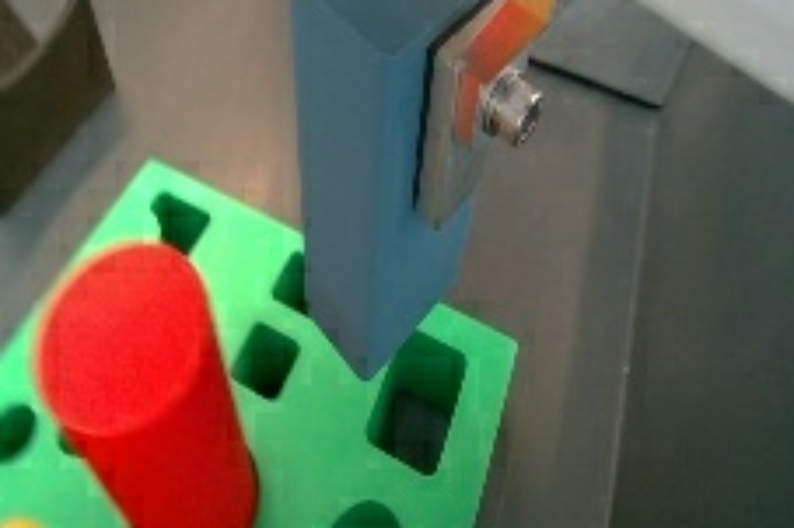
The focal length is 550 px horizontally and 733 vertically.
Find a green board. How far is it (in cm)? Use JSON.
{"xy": [348, 473], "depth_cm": 24.1}
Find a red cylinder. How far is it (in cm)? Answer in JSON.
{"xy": [131, 372], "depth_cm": 15.1}
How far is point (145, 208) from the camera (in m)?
0.314
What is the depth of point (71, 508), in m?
0.232
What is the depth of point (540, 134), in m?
0.422
